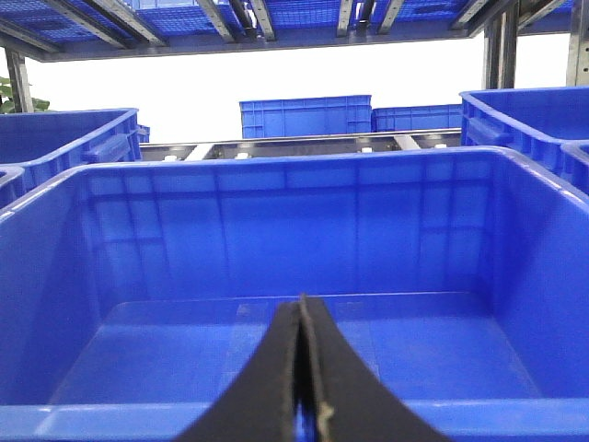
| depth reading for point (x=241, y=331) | 46.3 cm |
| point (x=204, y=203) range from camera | 46.2 cm |
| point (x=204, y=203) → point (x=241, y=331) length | 13.6 cm |
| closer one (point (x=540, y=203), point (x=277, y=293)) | Point (x=540, y=203) |
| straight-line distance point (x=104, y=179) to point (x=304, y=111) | 114.1 cm |
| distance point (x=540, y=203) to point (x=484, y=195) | 9.1 cm |
